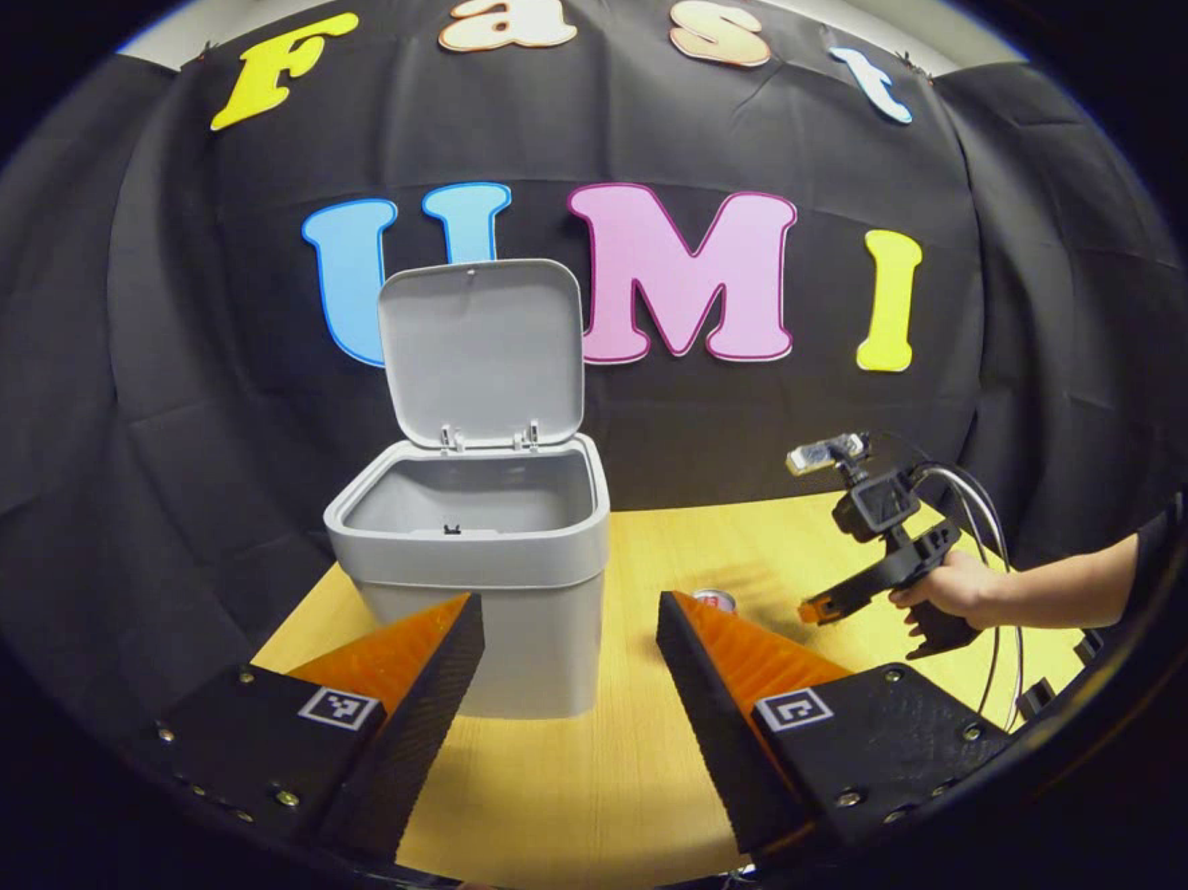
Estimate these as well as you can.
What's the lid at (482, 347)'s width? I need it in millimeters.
196 mm
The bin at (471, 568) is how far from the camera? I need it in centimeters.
25.0 cm
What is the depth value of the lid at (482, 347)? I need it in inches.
15.7 in
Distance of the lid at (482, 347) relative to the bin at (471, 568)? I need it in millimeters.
240 mm
